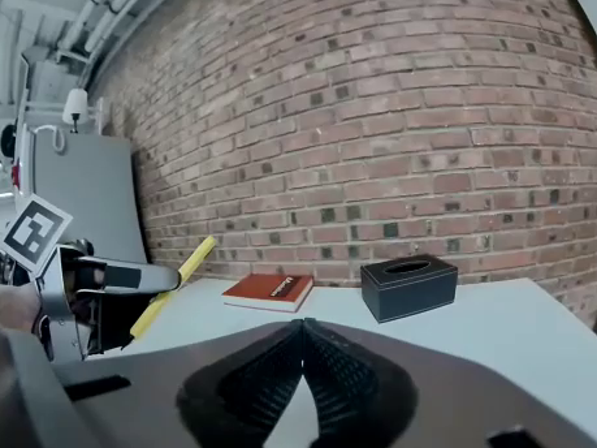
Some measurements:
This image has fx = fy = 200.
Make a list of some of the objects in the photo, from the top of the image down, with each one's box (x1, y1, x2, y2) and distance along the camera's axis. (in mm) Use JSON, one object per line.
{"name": "black tissue box", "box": [360, 254, 458, 323], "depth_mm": 371}
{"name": "red book", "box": [222, 273, 313, 313], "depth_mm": 534}

